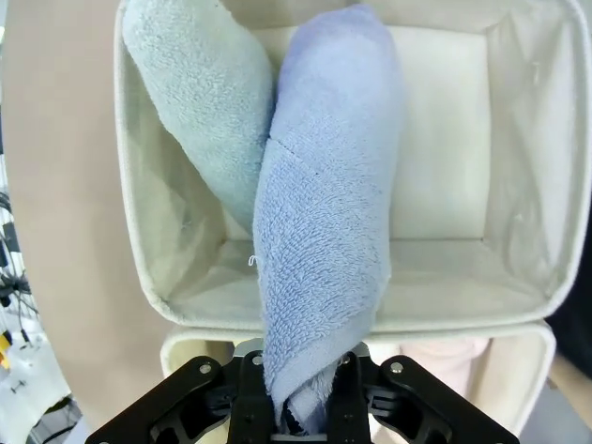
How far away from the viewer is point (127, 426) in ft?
0.235

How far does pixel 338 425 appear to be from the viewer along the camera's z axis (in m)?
0.074

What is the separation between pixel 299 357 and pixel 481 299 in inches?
6.69

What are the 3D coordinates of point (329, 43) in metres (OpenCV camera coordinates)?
(0.017, -0.088, 0.152)

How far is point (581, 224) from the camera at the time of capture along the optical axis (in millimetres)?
162

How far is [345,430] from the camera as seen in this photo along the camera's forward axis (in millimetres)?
72

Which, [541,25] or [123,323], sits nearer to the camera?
[541,25]

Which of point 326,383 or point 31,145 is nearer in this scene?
point 326,383

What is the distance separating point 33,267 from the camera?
14.97 inches

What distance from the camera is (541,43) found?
0.168 metres

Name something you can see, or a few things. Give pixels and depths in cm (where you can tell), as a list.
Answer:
- mint cone towel [196,109]
- periwinkle cone towel [323,240]: 10.7 cm

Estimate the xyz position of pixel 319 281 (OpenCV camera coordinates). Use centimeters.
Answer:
(0.7, 1.8, 10.1)

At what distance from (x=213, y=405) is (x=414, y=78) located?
0.284 meters

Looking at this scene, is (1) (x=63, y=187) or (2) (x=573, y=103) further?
(1) (x=63, y=187)

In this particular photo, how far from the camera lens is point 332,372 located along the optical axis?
9.3cm

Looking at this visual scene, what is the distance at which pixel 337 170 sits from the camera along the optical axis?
0.396ft

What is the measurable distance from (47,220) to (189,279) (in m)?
0.271

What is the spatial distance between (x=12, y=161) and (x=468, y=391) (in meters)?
0.616
